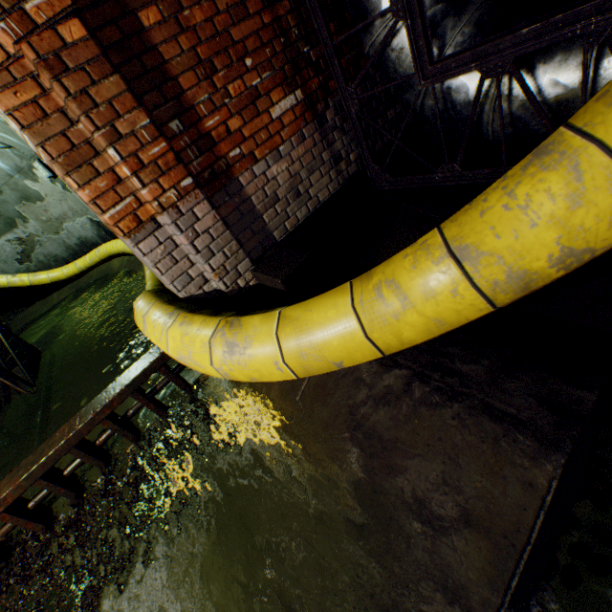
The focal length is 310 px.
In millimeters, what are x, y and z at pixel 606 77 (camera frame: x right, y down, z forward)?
(1288, -977, 1311)

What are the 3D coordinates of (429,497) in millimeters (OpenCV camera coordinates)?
(593, 918, 1466)

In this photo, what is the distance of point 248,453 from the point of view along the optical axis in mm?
2277

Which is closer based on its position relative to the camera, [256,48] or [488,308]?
[488,308]

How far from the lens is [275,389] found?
2.49 metres

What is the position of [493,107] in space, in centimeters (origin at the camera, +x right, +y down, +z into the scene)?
(102, -107, 165)

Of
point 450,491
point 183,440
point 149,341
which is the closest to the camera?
point 450,491

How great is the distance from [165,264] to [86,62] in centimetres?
125

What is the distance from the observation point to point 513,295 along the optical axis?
1.08 m

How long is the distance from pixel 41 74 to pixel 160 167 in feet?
2.32

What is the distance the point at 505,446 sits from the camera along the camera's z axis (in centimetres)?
132

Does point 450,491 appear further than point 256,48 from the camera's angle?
No

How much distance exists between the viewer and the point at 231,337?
172 cm

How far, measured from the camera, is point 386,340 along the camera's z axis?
133cm

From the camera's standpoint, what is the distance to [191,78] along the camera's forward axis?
2.15 m

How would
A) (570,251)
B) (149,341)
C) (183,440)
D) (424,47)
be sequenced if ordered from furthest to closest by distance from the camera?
(149,341), (183,440), (424,47), (570,251)

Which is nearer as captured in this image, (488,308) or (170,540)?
(488,308)

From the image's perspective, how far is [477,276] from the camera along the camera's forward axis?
1.06 metres

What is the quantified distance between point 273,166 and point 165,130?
34.3 inches

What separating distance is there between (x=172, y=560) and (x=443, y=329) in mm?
2390

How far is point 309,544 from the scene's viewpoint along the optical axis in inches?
65.8

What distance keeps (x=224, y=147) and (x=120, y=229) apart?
38.9 inches

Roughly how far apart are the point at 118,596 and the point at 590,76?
4006 millimetres
